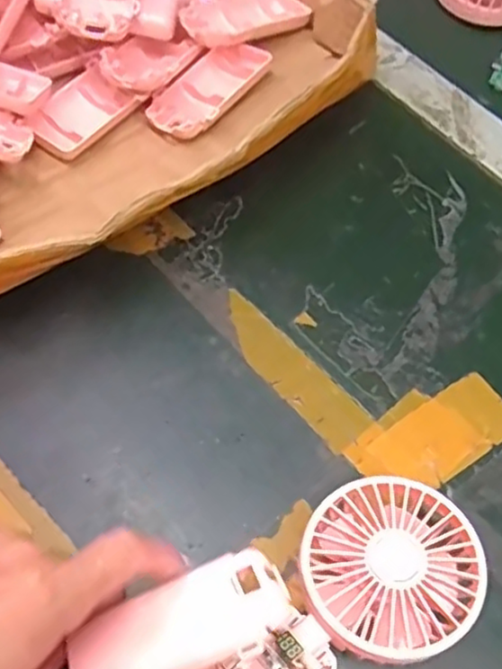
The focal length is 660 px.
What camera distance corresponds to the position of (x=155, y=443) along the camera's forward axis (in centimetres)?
37.4

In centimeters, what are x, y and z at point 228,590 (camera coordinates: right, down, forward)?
(-1.0, 10.9, 27.0)

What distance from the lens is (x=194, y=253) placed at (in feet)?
1.436

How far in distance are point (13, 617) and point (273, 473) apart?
6.74 inches

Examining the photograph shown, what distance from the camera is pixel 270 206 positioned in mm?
461

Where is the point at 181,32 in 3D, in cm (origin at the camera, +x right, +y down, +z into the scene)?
(-4.8, -20.7, 49.3)

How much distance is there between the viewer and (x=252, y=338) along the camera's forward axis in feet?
1.343

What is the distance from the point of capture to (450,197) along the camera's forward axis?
0.464 metres

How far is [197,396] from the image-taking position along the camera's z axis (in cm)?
38.8

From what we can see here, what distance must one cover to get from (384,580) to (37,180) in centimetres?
33.4

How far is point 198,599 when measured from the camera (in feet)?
0.886

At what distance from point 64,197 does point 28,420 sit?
0.486 ft

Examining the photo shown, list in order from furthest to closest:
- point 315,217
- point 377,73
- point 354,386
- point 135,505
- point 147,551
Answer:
point 377,73, point 315,217, point 354,386, point 135,505, point 147,551

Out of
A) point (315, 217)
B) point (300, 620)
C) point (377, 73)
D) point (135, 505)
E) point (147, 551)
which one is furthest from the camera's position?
point (377, 73)

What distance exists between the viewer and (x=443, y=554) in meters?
0.301

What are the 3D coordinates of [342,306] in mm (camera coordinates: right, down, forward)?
(58, -17, 423)

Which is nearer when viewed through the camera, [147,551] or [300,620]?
[147,551]

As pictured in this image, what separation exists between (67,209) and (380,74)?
25.0 centimetres

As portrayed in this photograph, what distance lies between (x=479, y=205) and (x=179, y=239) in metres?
0.206

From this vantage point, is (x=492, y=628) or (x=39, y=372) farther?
(x=39, y=372)

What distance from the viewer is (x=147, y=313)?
0.416 metres

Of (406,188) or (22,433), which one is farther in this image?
(406,188)

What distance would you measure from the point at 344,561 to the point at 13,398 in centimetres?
21.4
